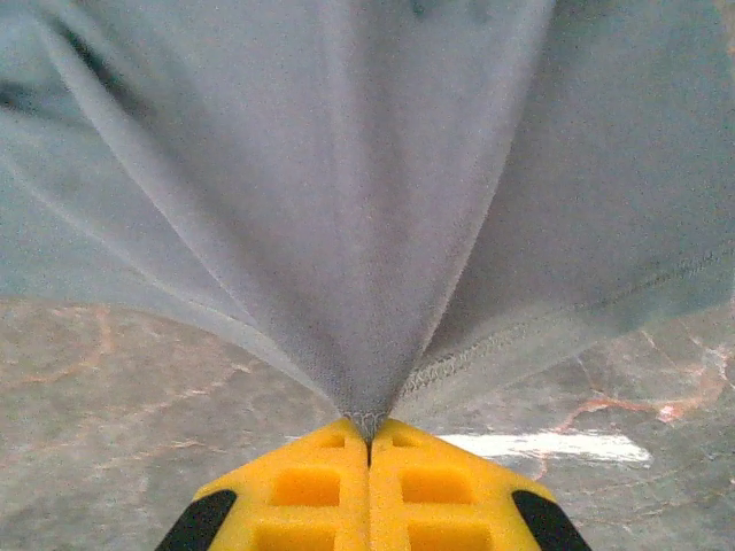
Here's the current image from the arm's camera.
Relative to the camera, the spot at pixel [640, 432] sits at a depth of 0.17 m.
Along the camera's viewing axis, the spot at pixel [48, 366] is 0.27 m out.
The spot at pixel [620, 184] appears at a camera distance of 0.17 m.
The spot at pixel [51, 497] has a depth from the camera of 0.28 m.
